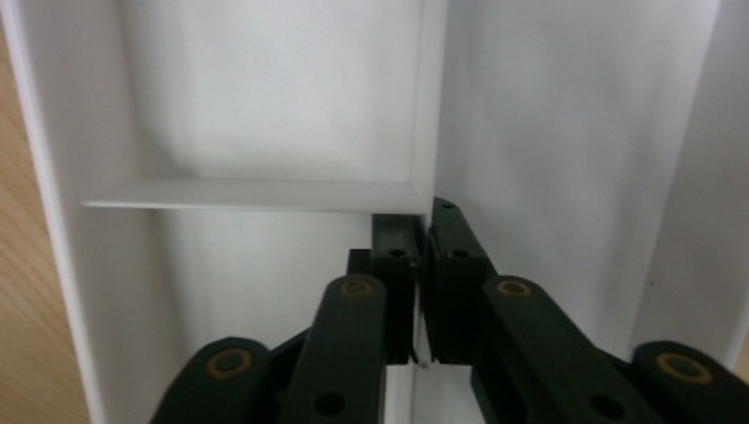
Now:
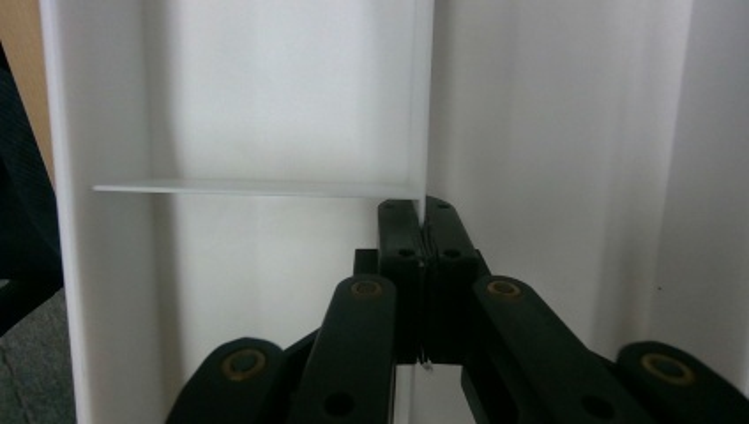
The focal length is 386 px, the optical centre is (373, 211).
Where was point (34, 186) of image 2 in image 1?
out of view
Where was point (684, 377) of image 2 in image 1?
on the gripper
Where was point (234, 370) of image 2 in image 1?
on the gripper
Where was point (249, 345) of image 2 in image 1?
on the gripper
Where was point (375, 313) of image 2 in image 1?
on the gripper
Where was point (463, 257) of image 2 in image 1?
on the gripper
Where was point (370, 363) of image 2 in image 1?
on the gripper
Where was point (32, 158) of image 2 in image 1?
out of view
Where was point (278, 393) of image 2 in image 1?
on the gripper
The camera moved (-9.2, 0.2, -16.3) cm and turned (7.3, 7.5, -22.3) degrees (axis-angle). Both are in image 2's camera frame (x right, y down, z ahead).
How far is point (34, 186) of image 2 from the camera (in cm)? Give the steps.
In image 1: out of view, so can't triangulate
Estimated depth ≈ 28.7 cm
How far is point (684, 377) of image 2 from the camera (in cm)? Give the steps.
In image 1: it moves with the camera, so can't triangulate
Estimated depth ≈ 5.4 cm
